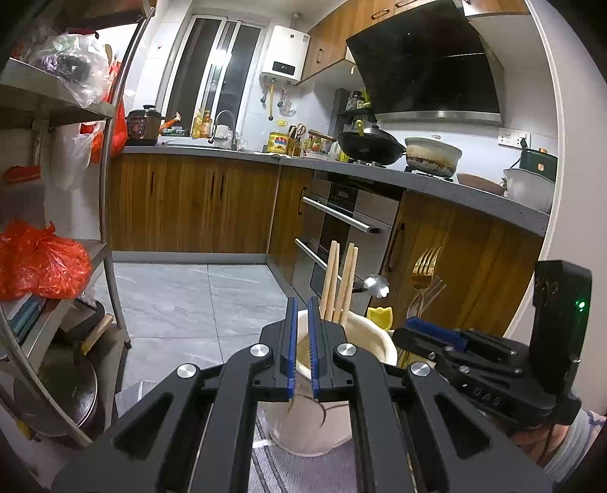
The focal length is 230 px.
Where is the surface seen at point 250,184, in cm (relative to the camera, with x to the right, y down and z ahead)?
(-33.2, -42.7, 148.0)

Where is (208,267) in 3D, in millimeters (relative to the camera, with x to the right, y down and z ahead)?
(-642, 129, 1542)

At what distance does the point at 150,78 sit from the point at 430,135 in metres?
2.044

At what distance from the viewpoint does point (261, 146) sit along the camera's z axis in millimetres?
1901

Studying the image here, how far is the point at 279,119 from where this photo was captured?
186.7 cm

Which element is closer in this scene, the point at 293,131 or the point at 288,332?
the point at 288,332

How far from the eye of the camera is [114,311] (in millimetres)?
649

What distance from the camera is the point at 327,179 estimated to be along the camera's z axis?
1.001m

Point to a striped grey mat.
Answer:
(303, 470)

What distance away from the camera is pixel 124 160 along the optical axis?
1.063m

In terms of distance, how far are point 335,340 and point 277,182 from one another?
154.8cm

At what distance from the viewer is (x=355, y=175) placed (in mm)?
764

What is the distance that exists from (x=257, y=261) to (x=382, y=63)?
1594mm

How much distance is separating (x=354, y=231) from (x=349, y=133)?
0.550 m

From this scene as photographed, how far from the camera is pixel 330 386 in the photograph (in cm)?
6.6

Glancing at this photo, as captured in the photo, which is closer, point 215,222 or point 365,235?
point 365,235

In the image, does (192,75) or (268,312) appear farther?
(192,75)

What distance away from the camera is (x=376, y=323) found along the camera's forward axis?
0.203m
